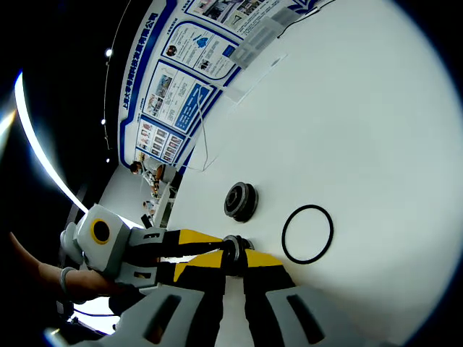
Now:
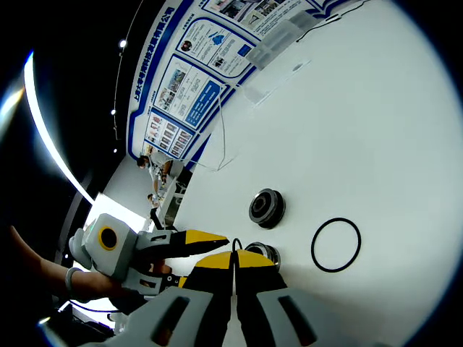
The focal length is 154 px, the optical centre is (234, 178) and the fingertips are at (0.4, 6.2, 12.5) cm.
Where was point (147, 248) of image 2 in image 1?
[140, 245]
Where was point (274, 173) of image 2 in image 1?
[249, 168]
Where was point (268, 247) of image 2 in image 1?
[241, 240]
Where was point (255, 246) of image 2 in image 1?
[228, 239]
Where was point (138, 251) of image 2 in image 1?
[131, 247]
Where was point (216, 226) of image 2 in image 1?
[203, 226]
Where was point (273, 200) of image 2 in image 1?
[244, 192]
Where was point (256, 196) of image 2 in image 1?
[230, 191]
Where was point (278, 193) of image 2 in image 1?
[250, 186]
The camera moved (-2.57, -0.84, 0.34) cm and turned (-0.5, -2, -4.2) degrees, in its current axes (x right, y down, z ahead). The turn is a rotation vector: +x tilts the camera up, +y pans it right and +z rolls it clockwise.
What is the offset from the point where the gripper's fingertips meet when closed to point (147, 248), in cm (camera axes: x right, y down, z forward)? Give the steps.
Same point in image 1: (140, 245)
Lens distortion: too large to triangulate
Estimated depth ~ 15.3 cm
Right of the camera ~ -10.6 cm
Down from the camera ~ 8.5 cm
From the fingertips = (right, down, depth) - fingertips = (-10.6, 8.5, 15.3) - (0.4, 6.2, 12.5) = (-11.0, 2.3, 2.8) cm
Between the fingers? no
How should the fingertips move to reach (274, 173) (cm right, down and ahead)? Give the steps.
Same point in image 1: (249, 168)
Lens distortion: small
Without the rotation = (249, 168) rotated by (0.5, 2, 4.2) degrees = (255, 168)
Shift in x = 255 - 274 = -19 px
Pixels from centre = 255 - 234 = 21 px
Depth = (focal length * move right - pixels from centre * move ahead) / shift = (154 * (-2.57) - 21 * 0.34) / (-19) = (-395.78 - 7.14) / (-19) = -402.92 / (-19) = 21.2 cm
Right of the camera ~ 5.7 cm
Down from the camera ~ -0.7 cm
From the fingertips = (right, down, depth) - fingertips = (5.7, -0.7, 21.2) - (0.4, 6.2, 12.5) = (5.3, -6.9, 8.7) cm
Between the fingers? no
